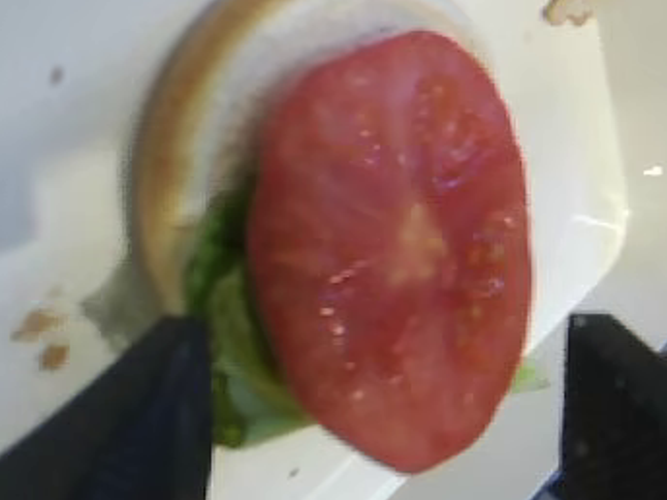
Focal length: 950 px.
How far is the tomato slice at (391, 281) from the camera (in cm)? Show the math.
True span ≈ 7.6 cm
Opposite edges: (368, 44), (411, 472)
Span in pixels = √((411 - 368)² + (472 - 44)²) = 430 px
Distance = focal length × true span / span in pixels = 950 × 7.6 / 430 = 16.8 cm
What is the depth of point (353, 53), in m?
0.16
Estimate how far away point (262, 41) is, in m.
0.16
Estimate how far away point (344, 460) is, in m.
0.22
